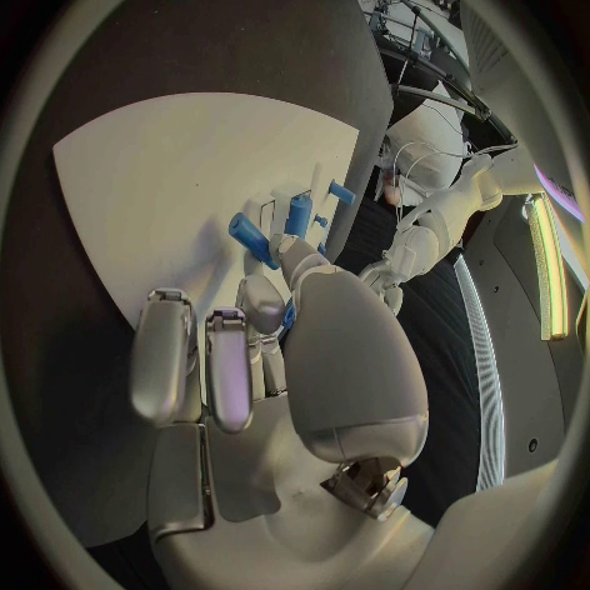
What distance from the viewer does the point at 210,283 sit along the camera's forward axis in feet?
0.425

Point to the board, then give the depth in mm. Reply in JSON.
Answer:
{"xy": [158, 185], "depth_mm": 61}

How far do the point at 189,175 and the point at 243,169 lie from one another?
0.042m

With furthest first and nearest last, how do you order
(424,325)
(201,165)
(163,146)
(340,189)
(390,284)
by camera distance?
(424,325)
(390,284)
(340,189)
(201,165)
(163,146)

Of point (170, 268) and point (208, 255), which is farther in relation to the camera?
point (208, 255)

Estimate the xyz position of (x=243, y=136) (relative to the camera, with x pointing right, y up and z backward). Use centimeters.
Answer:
(-3.4, 8.4, -9.0)

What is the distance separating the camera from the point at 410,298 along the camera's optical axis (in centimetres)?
144.2

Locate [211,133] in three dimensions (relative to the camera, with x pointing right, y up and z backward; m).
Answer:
(-0.046, 0.074, -0.071)

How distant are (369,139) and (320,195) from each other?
286 millimetres

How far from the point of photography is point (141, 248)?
6.6cm

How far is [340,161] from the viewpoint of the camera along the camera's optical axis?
248mm

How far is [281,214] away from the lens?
0.150 meters

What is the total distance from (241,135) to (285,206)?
6.7cm

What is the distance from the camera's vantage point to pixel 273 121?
0.102m

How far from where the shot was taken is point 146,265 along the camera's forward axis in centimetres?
7.2

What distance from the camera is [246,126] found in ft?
0.287

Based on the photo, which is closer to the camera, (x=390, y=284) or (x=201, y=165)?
(x=201, y=165)

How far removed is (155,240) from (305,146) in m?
0.156
